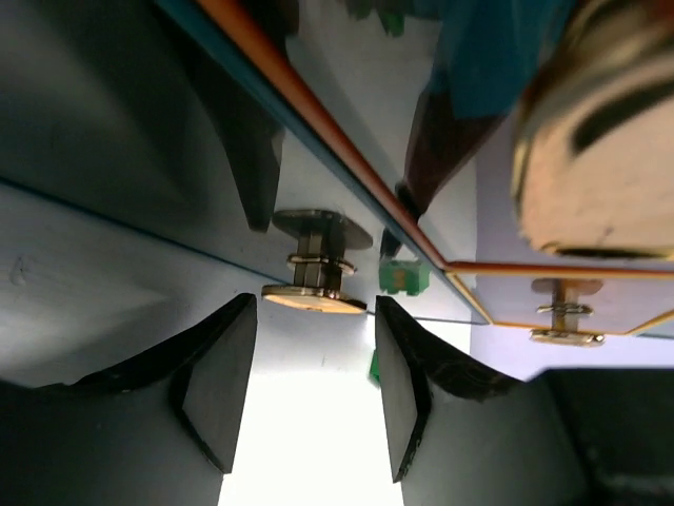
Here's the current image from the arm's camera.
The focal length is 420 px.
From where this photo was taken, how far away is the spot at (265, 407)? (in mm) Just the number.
189

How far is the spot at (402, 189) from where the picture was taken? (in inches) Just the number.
2.9

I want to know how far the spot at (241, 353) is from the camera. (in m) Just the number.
0.125

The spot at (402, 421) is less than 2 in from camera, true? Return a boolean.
False

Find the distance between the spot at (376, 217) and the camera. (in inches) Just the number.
3.5

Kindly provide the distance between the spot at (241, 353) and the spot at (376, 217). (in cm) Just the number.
6.4

